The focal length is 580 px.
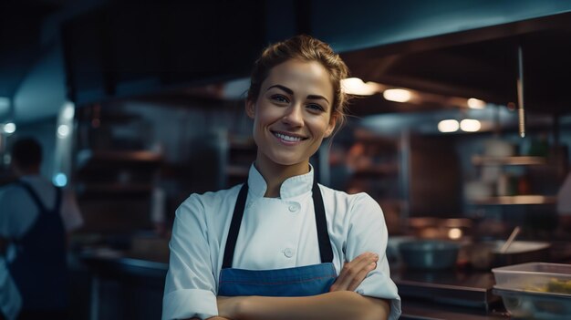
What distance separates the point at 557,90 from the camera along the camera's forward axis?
3975mm

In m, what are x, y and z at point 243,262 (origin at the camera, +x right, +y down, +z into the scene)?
(-0.11, 0.28, 1.59)

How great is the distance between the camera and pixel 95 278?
12.7 feet

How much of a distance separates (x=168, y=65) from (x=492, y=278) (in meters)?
2.21

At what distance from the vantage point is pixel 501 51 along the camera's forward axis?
2.91m

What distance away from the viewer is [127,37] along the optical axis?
3.92 metres

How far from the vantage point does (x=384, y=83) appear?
316 centimetres

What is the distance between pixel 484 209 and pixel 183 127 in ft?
13.2

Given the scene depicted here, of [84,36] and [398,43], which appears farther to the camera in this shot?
[84,36]

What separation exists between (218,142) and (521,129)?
4948 mm

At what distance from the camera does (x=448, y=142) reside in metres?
8.29

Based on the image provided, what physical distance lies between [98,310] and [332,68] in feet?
9.37

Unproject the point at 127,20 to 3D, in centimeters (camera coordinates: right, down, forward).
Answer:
(-106, -93, 392)

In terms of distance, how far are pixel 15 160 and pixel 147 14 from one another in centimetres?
132

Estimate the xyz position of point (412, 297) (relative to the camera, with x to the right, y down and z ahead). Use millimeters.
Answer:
(514, 556, 2361)

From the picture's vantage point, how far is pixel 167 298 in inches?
61.3

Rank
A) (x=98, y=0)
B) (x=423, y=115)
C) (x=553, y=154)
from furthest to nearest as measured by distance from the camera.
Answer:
(x=423, y=115) → (x=553, y=154) → (x=98, y=0)

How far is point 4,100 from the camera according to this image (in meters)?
4.95

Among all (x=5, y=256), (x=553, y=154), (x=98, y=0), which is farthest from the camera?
(x=553, y=154)

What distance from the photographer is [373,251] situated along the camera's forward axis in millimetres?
1607

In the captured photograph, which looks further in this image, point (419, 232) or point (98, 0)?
point (419, 232)

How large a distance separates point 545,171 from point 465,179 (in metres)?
1.35

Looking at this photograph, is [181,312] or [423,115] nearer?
[181,312]
